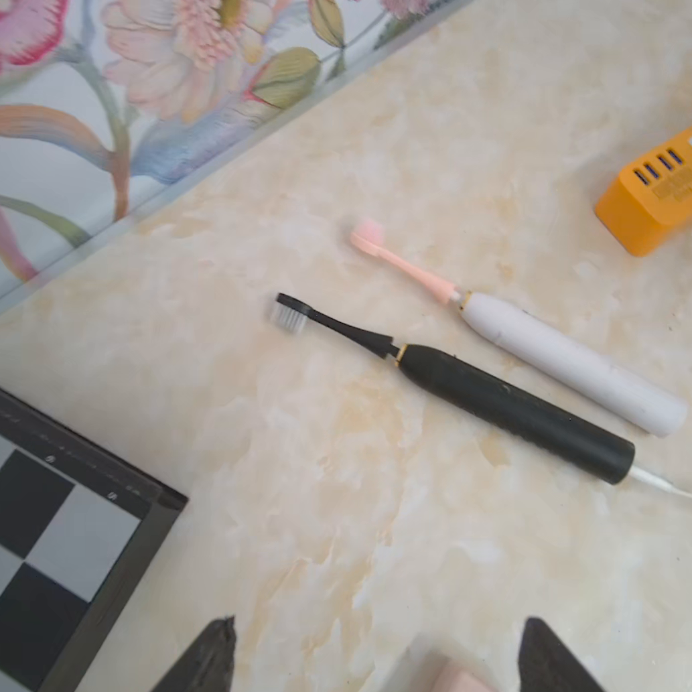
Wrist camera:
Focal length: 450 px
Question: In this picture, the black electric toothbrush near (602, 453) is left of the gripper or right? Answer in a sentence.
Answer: Relative to my fingers, the black electric toothbrush near (602, 453) is on my right.

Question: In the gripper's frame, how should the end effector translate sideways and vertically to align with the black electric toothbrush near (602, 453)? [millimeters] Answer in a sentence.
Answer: To line the gripper up with the black electric toothbrush near (602, 453) in its own frame, it should move 119 mm to the right and 48 mm down.

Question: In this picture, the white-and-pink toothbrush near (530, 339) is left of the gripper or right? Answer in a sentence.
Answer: Relative to my fingers, the white-and-pink toothbrush near (530, 339) is on my right.

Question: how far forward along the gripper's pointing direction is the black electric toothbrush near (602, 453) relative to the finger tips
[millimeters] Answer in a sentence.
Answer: Along where the gripper points, the separation between its tips and the black electric toothbrush near (602, 453) is 138 mm.

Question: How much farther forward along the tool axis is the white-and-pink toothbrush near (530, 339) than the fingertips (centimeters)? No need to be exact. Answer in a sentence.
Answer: The approach-axis offset between the TCP and the white-and-pink toothbrush near (530, 339) is 19 cm.

